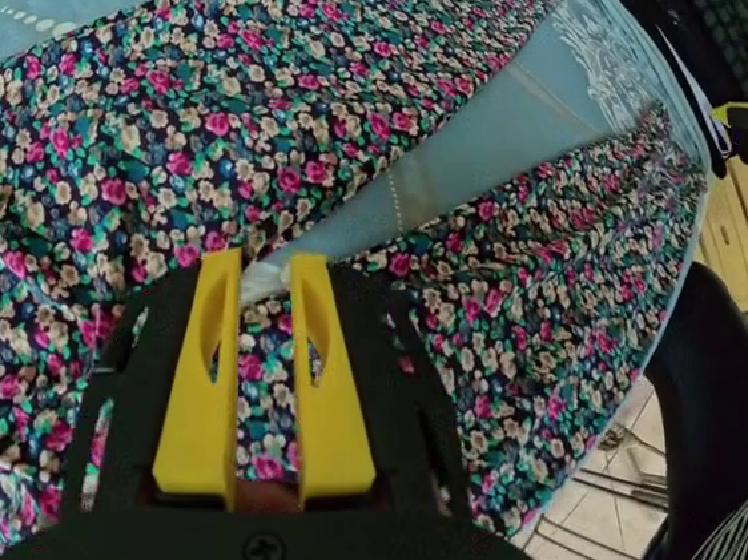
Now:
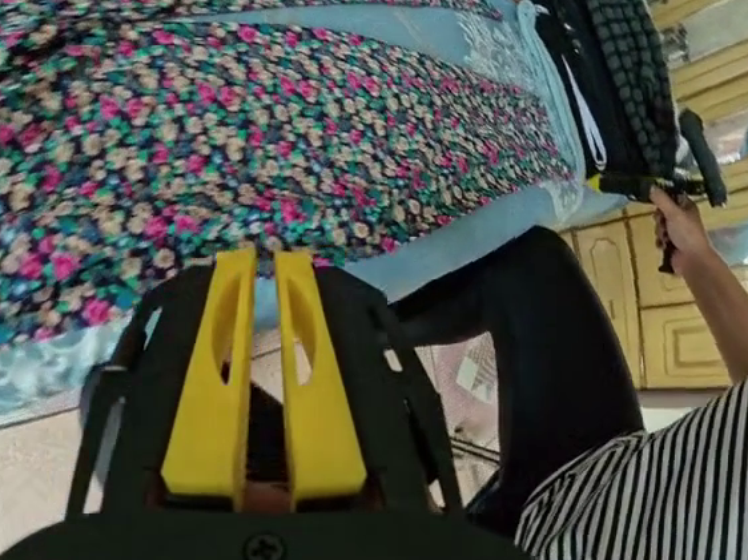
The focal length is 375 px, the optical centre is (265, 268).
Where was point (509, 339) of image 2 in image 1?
[671, 395]
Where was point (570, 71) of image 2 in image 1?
[671, 44]
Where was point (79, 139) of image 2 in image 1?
hidden
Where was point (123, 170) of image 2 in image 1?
hidden
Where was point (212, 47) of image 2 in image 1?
hidden
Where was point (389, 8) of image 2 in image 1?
[503, 70]
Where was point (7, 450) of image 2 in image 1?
out of view
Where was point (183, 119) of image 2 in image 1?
hidden
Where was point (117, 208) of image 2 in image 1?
out of view
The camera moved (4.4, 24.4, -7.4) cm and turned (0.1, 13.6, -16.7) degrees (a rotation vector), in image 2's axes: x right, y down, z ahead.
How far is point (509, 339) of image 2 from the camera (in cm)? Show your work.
In image 1: (671, 395)
Lens distortion: too large to triangulate
Estimated depth ~ 52.8 cm
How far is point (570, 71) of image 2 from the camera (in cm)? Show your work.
In image 1: (671, 44)
Lens distortion: too large to triangulate
Estimated depth ~ 58.5 cm
